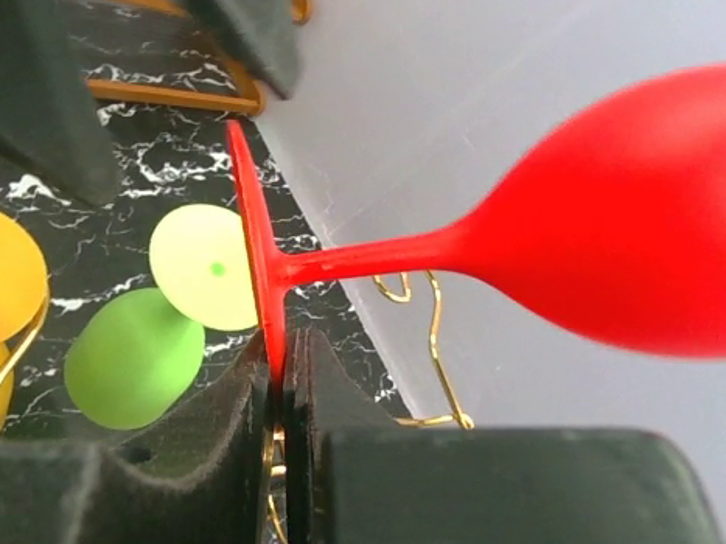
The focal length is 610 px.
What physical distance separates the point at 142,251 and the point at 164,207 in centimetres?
6.9

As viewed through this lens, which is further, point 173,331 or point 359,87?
point 359,87

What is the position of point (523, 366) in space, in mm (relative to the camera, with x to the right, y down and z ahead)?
(181, 107, 710)

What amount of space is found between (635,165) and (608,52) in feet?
1.752

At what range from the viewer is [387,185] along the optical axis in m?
0.770

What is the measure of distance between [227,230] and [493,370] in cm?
47.7

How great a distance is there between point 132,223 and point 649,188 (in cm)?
57.2

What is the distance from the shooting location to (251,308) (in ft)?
1.052

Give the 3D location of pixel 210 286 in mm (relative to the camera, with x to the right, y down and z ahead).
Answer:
(-79, 8, 314)

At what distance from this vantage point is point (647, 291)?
14.4 centimetres

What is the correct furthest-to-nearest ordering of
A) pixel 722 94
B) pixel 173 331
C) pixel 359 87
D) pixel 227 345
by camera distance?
pixel 359 87 > pixel 227 345 > pixel 173 331 > pixel 722 94

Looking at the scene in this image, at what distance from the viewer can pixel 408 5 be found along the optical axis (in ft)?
2.340

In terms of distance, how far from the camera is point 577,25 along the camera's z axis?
0.618 metres

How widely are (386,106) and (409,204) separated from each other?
4.85 inches

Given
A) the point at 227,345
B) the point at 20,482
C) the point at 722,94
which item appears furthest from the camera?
the point at 227,345

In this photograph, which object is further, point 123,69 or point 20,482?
point 123,69

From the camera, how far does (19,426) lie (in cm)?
45.9

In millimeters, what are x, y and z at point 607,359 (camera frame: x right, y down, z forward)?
(255, 92, 659)

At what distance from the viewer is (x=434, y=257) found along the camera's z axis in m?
0.154

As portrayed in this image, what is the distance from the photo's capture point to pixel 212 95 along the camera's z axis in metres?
0.779

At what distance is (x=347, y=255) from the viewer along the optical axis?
14.9 cm

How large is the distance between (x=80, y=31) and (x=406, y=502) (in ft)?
2.626
